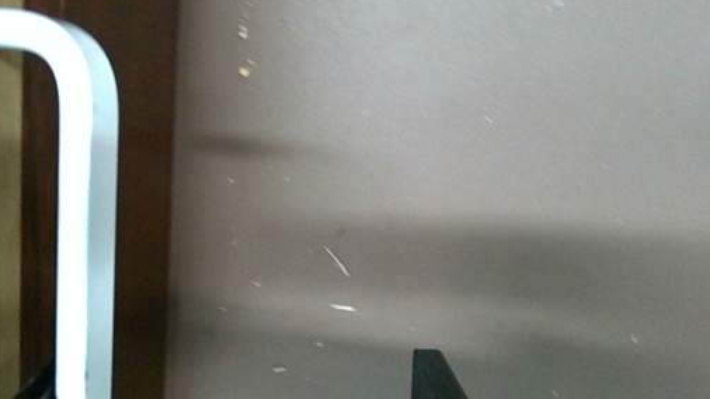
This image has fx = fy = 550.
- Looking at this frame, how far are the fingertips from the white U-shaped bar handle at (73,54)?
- 10.3 centimetres.
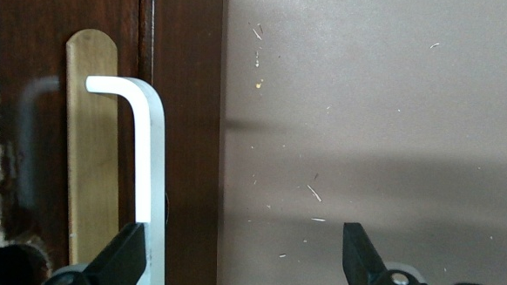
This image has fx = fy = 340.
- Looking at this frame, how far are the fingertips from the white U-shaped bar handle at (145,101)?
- 7.9 centimetres.
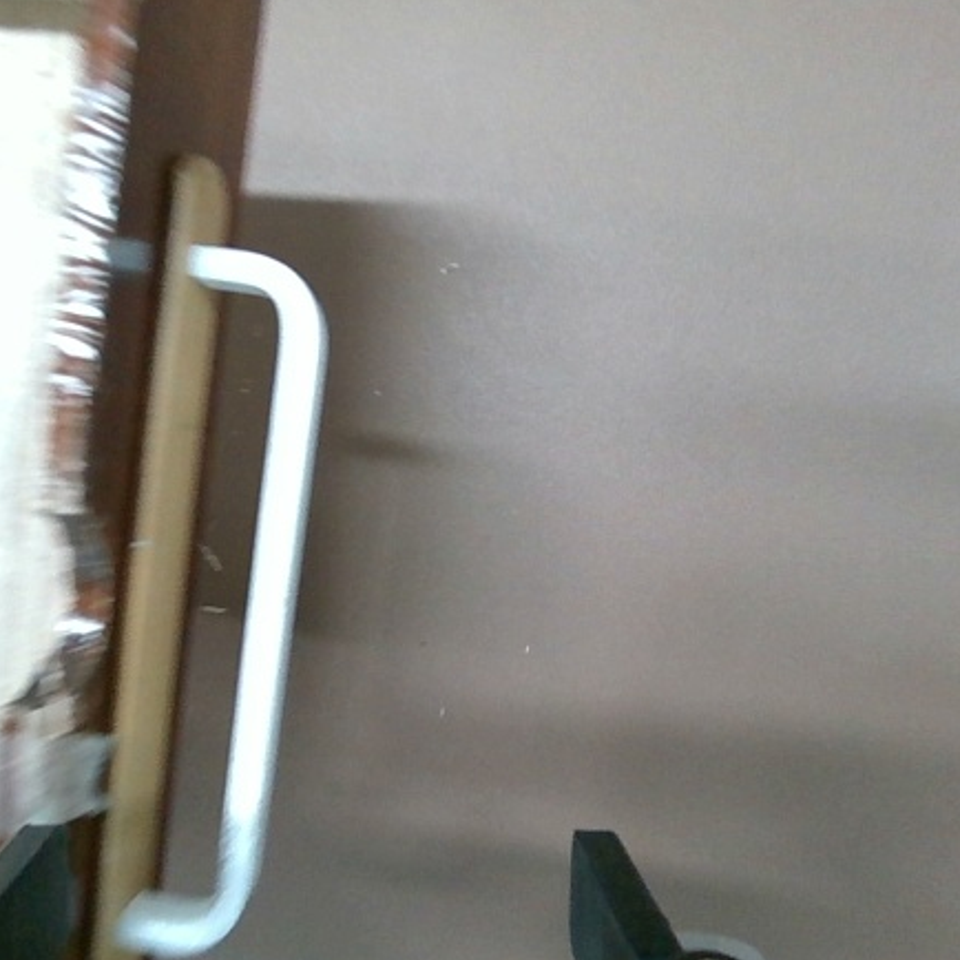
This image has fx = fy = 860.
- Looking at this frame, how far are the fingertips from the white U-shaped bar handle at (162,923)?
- 6.3 centimetres.
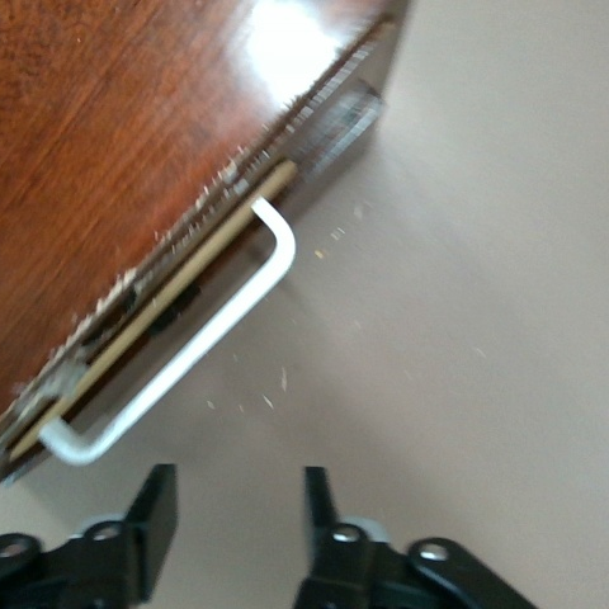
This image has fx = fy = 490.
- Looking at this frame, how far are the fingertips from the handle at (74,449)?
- 12.5 centimetres.
